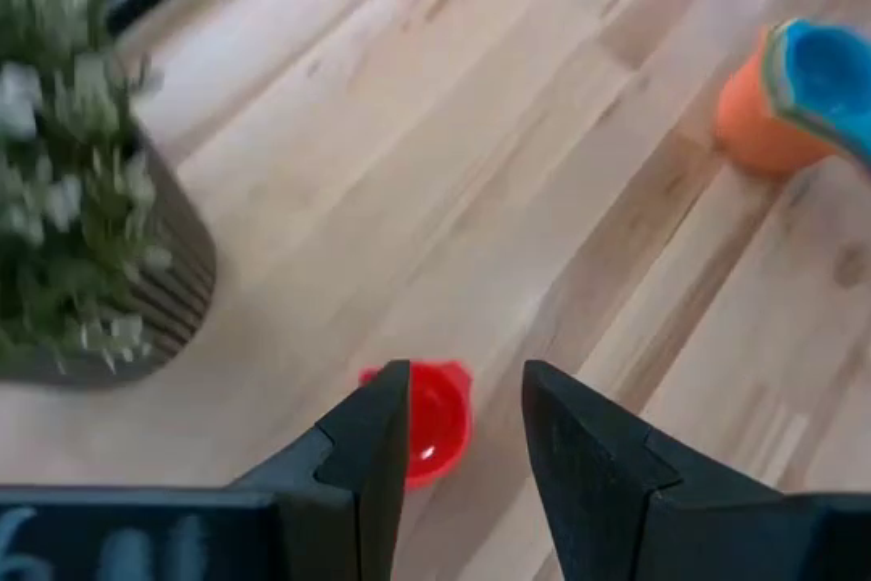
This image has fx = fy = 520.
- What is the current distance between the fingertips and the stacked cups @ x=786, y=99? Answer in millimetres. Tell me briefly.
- Distance from the fingertips to the stacked cups @ x=786, y=99: 313mm.
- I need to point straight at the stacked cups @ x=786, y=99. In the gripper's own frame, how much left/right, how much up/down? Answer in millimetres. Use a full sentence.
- Shift 202mm to the right and 60mm up.
